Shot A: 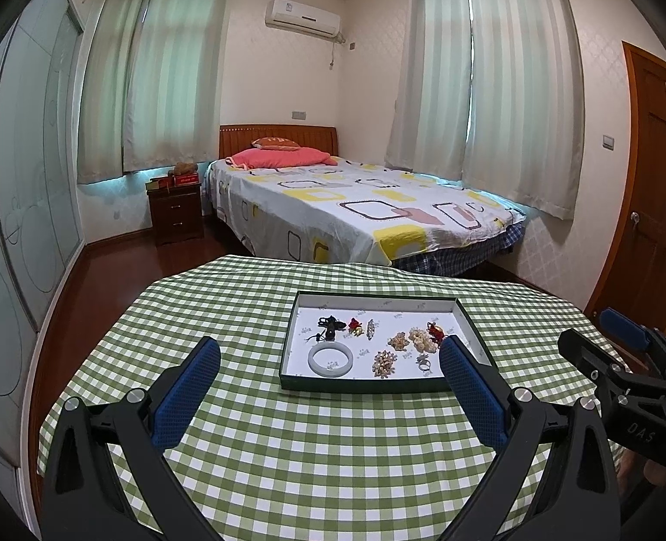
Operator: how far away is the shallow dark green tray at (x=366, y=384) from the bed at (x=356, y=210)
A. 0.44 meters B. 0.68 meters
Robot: B. 0.68 meters
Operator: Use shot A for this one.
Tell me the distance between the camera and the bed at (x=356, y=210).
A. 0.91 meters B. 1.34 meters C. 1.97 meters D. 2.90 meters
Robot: A. 0.91 meters
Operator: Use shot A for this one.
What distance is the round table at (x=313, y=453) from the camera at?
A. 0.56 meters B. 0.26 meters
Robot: B. 0.26 meters
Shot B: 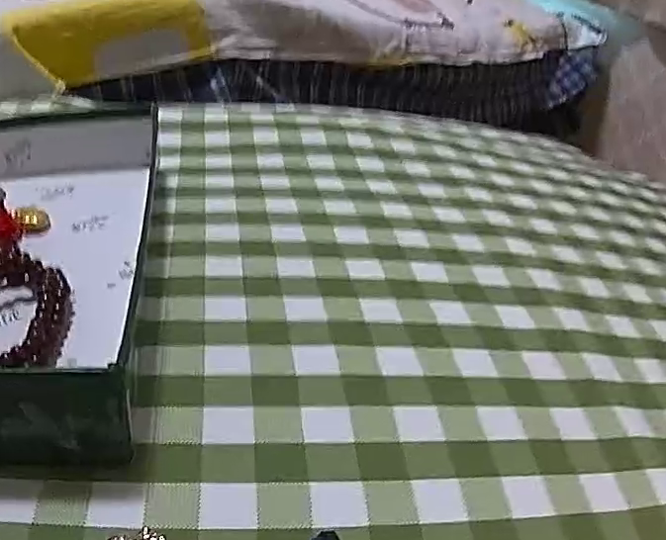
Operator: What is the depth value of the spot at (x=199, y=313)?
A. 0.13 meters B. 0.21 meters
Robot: B. 0.21 meters
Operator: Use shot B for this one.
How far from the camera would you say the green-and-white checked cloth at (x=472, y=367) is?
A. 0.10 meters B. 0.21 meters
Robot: B. 0.21 meters
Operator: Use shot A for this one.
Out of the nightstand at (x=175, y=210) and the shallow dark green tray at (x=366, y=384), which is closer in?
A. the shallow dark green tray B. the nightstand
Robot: A. the shallow dark green tray
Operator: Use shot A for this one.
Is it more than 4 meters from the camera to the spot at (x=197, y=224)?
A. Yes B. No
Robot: B. No
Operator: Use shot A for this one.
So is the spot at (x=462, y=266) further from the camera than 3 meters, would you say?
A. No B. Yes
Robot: A. No
